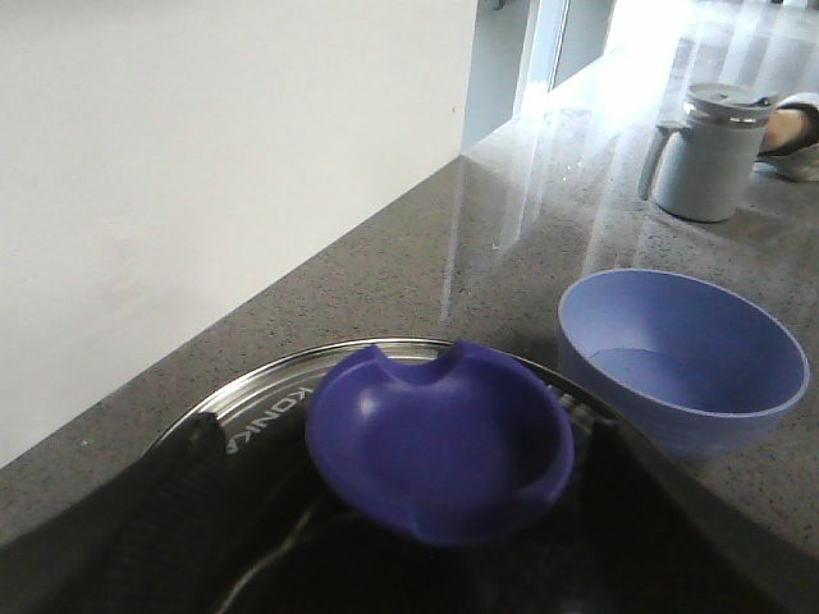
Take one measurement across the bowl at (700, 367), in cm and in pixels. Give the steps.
Physical span ≈ 15.9 cm
Edge pixels: (580, 280), (775, 425)
Span in the image = √((775 − 580)² + (425 − 280)²) = 243 px
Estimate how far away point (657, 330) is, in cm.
47.3
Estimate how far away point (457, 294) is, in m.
0.528
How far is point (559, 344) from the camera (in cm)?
42.2
